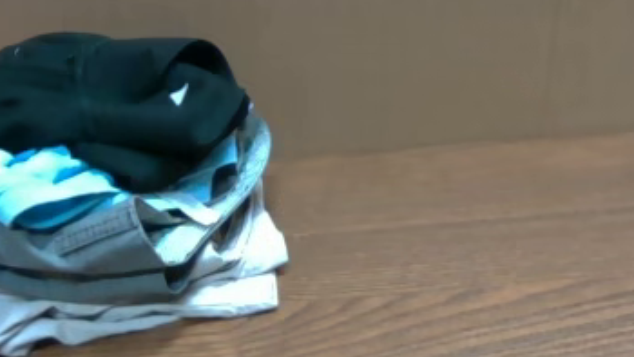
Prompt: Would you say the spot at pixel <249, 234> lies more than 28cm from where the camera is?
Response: yes

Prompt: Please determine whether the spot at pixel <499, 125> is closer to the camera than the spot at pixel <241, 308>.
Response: no

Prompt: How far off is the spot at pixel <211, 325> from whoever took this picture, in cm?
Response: 39cm

